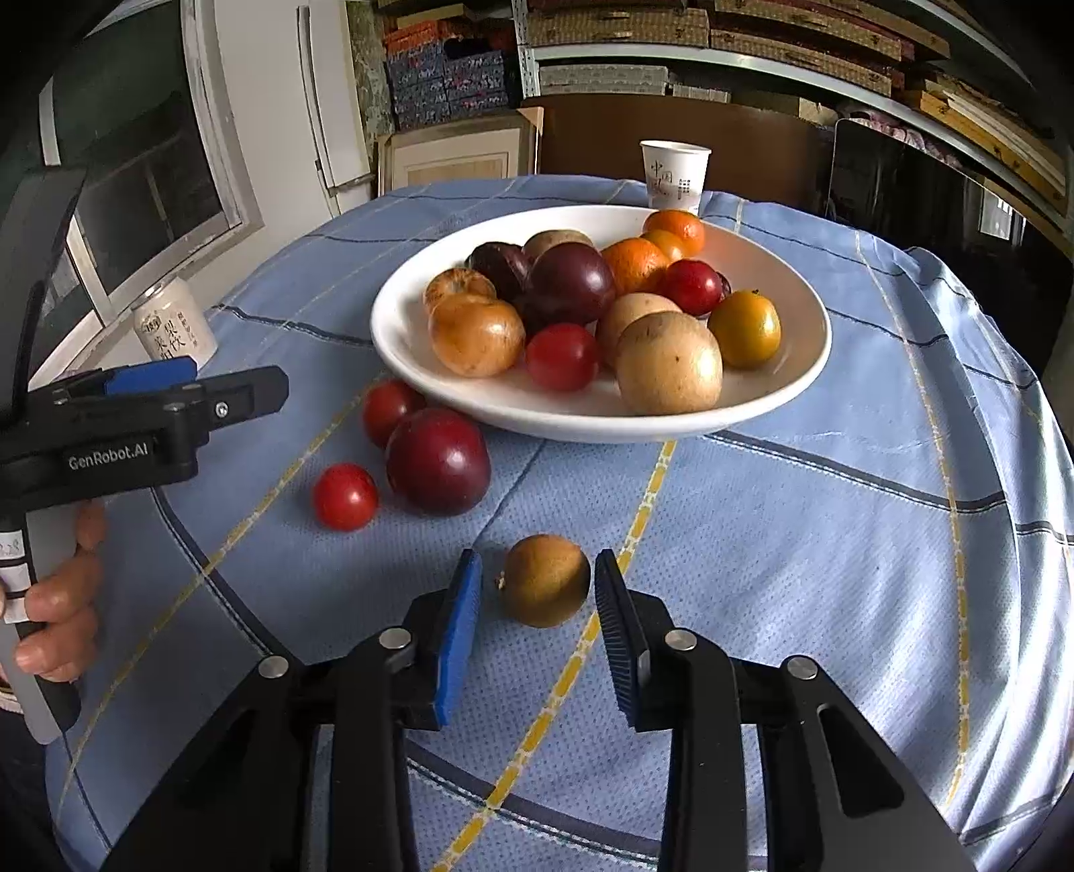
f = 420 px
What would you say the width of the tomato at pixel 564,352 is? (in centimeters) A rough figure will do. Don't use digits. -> three centimetres
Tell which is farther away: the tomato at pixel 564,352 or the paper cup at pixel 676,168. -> the paper cup
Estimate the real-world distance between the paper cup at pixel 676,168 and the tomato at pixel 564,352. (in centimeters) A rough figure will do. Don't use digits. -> thirty-one centimetres
